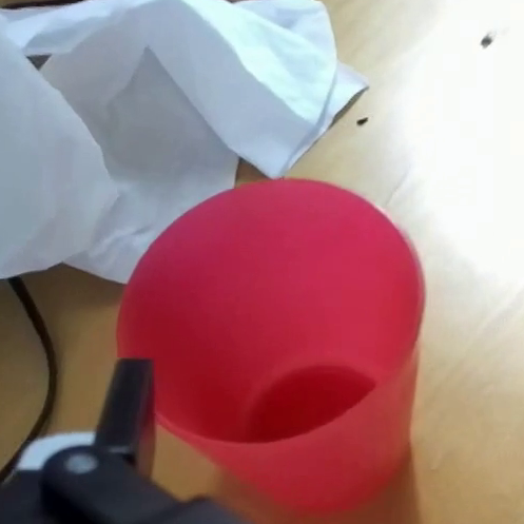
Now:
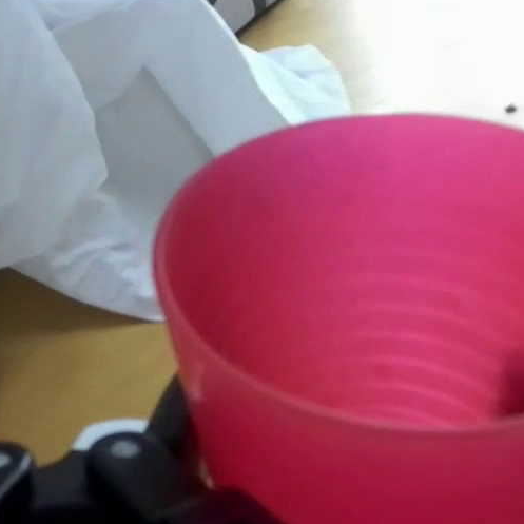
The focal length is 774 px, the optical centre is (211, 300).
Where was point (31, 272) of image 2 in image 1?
[75, 264]
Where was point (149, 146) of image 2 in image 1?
[158, 124]
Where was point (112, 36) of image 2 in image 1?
[112, 44]
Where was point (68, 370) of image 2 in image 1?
[112, 339]
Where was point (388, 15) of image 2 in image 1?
out of view
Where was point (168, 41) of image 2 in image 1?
[161, 35]
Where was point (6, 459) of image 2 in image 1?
on the gripper
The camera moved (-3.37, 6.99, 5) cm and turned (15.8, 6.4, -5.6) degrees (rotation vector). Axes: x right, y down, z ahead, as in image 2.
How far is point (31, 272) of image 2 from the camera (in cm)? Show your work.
In image 1: (75, 264)
Lens distortion: small
With the camera's turn undone = (75, 264) rotated by (-15.8, -6.4, 5.6) degrees = (-27, 464)
Shift in y = 464 − 272 = 192 px
Pixels from centre = 464 − 300 = 164 px
Depth = (focal length × move down − pixels from centre × move ahead) / shift = (774 × 6.99 − 164 × 5) / 192 = (5410.26 − 820) / 192 = 4590.26 / 192 = 23.9 cm
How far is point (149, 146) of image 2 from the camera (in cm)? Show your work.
In image 1: (158, 124)
Lens distortion: small
With the camera's turn undone = (158, 124) rotated by (-15.8, -6.4, 5.6) degrees = (79, 331)
Shift in y = 331 − 146 = 185 px
Pixels from centre = 331 − 300 = 31 px
Depth = (focal length × move down − pixels from centre × move ahead) / shift = (774 × 6.99 − 31 × 5) / 185 = (5410.26 − 155) / 185 = 5255.26 / 185 = 28.4 cm
